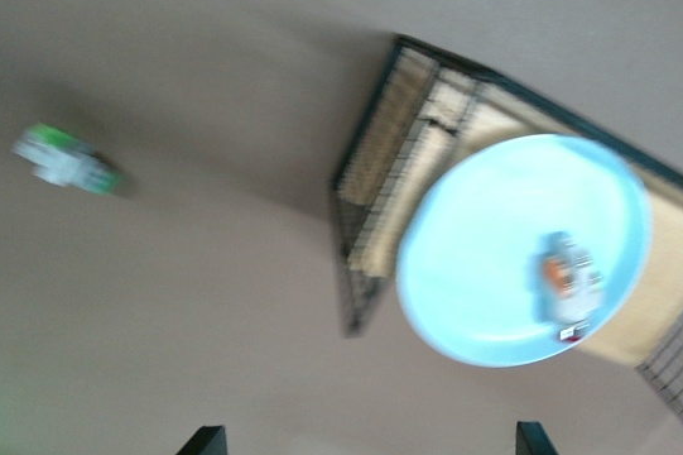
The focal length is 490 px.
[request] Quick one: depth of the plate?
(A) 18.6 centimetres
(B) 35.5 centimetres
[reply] B
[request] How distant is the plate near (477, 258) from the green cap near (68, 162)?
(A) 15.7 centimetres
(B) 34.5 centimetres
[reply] B
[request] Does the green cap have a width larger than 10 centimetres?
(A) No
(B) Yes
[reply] A
